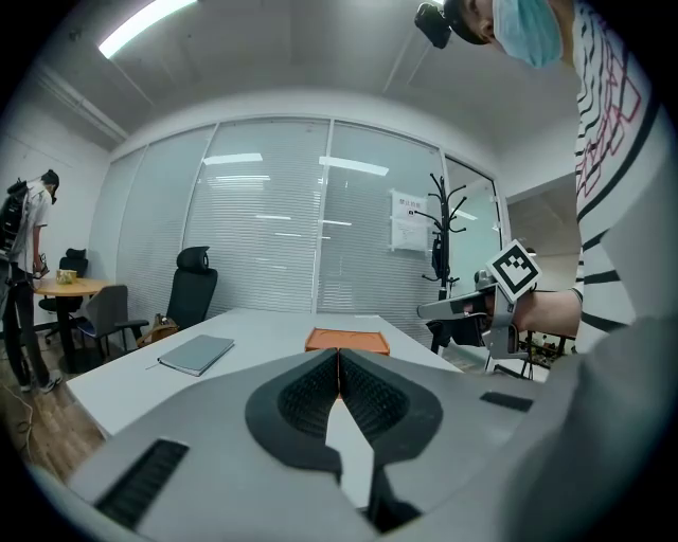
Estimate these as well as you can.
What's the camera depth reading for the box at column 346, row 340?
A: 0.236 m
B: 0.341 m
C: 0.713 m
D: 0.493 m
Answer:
D: 0.493 m
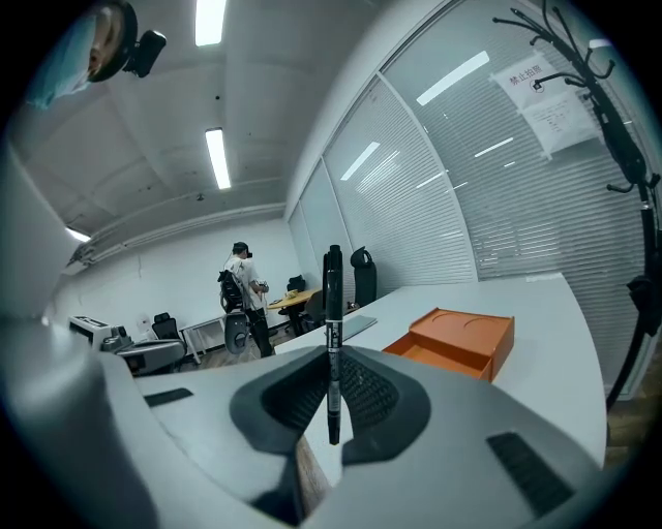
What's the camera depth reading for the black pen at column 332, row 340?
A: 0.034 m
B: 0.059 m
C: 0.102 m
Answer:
C: 0.102 m
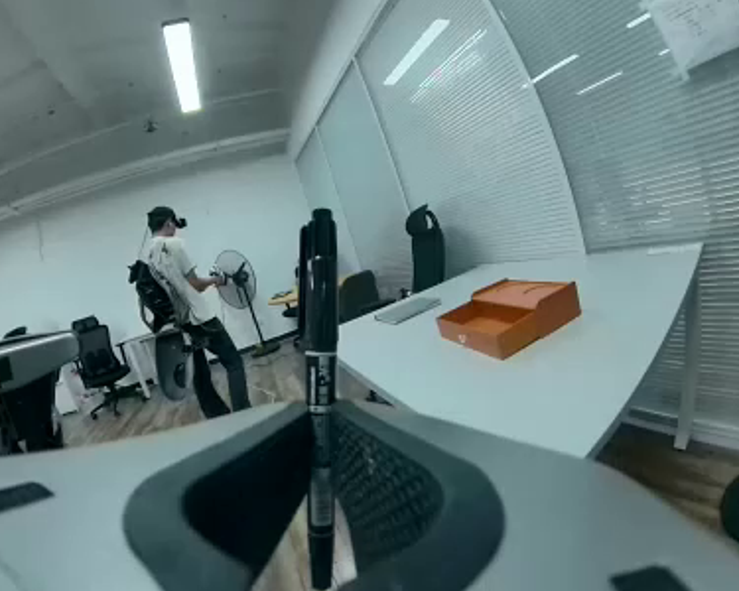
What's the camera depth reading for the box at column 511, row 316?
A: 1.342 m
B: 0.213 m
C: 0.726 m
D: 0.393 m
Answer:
C: 0.726 m
